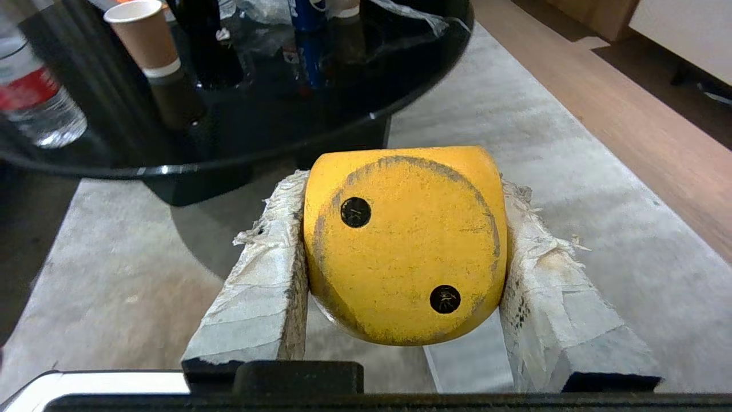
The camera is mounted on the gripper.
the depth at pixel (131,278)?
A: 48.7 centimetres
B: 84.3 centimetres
B

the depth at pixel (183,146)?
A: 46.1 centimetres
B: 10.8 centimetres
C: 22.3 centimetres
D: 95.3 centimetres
A

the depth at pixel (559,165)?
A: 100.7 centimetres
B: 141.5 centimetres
A

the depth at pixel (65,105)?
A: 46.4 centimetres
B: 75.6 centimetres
A

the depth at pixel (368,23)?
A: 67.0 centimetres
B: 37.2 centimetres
A

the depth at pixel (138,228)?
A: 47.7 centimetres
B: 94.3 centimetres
B

